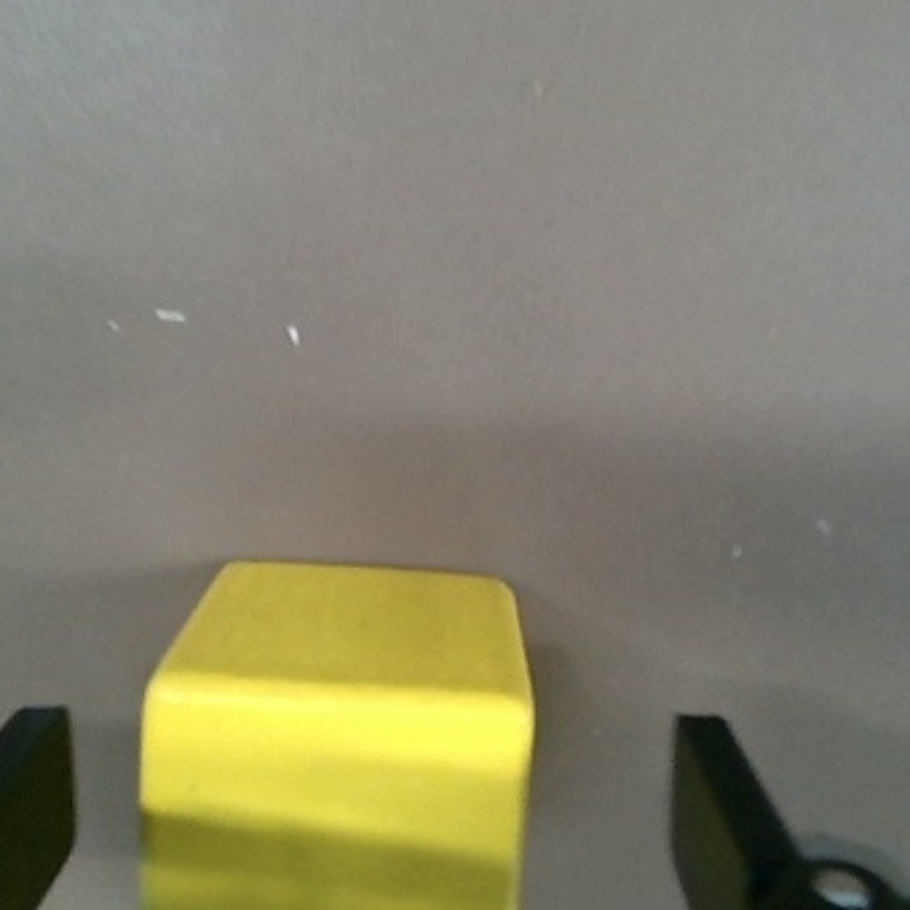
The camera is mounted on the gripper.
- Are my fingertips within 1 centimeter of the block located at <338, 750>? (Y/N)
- N
